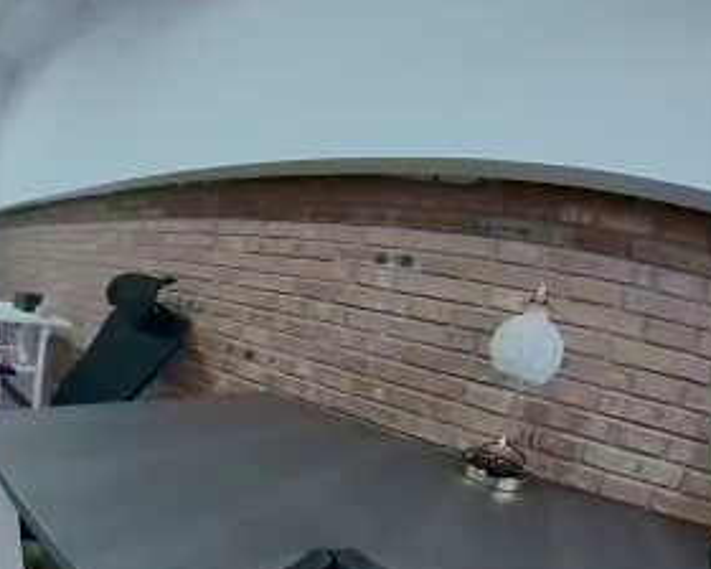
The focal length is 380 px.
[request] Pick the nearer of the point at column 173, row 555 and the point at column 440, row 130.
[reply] the point at column 173, row 555
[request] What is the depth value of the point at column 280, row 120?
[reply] 112.7 cm
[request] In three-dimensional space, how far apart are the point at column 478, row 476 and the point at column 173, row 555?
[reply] 56.8 cm
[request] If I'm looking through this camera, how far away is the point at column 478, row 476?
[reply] 65.2 cm
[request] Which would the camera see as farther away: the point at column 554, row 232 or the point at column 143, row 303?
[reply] the point at column 143, row 303
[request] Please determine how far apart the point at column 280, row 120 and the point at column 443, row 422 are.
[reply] 96.4 cm
